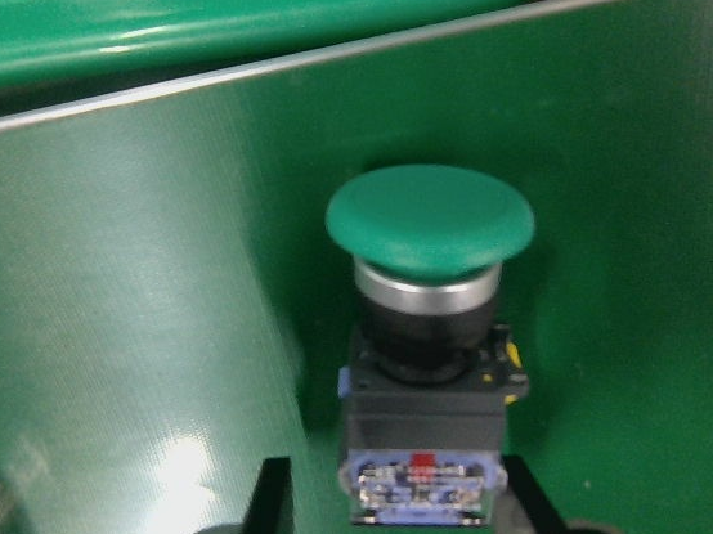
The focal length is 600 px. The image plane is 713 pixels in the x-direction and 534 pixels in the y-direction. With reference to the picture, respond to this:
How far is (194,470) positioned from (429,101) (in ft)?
0.372

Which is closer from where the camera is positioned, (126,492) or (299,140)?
(299,140)

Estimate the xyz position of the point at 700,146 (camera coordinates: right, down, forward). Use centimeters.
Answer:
(7.3, -2.6, 12.8)

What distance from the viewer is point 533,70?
0.122 m

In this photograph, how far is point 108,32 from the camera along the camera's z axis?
0.523 ft

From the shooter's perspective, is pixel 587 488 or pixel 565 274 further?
pixel 587 488

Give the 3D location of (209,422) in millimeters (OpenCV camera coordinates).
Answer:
(-38, 41, 155)

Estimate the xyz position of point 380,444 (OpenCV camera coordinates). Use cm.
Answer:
(0.5, 3.5, 11.8)

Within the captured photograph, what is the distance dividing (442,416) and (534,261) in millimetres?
45

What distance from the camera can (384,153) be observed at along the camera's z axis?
5.06 inches

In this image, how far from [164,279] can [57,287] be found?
0.085 feet

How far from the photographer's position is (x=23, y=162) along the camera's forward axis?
12.9 centimetres

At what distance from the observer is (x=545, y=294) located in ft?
0.462

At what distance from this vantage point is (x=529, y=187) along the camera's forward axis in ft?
0.430

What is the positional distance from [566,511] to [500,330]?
7.3 centimetres

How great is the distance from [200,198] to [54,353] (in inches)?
2.23

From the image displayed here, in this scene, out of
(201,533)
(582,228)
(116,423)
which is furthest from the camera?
(116,423)

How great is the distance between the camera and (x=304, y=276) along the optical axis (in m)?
0.140

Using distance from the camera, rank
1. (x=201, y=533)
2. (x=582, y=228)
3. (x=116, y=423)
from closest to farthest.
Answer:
1. (x=201, y=533)
2. (x=582, y=228)
3. (x=116, y=423)

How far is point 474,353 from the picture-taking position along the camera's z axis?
0.118 metres

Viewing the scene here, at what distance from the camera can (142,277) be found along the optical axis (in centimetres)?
14.0

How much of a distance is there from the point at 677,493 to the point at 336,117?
0.135 metres
